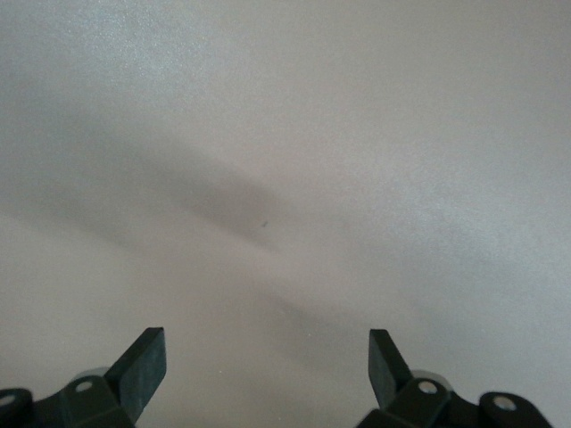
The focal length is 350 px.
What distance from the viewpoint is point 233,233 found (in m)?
0.237

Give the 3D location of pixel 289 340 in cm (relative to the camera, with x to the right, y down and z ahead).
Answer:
(0.1, 9.2, 25.9)

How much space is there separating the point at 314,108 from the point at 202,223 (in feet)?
0.345

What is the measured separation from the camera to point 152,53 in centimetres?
20.7

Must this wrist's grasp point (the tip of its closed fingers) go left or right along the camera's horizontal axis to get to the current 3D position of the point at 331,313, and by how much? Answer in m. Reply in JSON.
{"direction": "right", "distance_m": 0.042}

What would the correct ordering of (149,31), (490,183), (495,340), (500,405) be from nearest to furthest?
(500,405)
(149,31)
(490,183)
(495,340)

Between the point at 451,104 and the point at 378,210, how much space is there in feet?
0.266

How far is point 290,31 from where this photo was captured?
20.6cm

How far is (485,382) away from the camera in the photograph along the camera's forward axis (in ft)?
0.888

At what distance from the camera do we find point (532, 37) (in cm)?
20.8

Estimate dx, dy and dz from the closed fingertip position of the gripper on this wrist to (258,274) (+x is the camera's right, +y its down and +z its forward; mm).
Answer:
(-11, -22, 80)

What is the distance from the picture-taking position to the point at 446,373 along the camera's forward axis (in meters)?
0.268

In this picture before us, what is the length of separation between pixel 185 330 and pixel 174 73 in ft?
0.582

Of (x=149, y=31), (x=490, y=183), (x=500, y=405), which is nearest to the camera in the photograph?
(x=500, y=405)

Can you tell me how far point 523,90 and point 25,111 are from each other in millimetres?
313

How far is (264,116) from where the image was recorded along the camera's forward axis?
0.218 meters

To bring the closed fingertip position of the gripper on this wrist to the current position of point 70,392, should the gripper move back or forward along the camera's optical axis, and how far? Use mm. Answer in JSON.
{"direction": "back", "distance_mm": 62}

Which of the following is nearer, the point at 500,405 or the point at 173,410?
the point at 500,405

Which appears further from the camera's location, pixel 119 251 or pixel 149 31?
pixel 119 251

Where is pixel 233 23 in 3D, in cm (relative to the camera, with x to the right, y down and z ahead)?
(-3.3, -11.5, 20.4)

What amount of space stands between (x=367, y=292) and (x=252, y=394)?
0.123 metres

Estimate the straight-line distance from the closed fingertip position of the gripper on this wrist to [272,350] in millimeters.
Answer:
104

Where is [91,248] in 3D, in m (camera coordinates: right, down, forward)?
(-0.136, 0.021, 0.237)

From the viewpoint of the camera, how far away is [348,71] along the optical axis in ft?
0.695

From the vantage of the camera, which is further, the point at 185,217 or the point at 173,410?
the point at 173,410

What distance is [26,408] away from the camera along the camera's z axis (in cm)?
10.0

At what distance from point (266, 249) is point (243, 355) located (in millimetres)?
87
